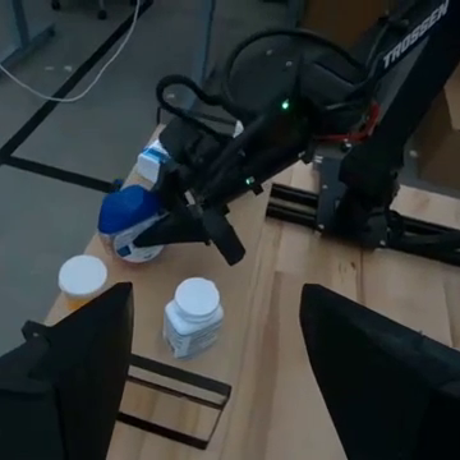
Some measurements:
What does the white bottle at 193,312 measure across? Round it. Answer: Around 5 centimetres across.
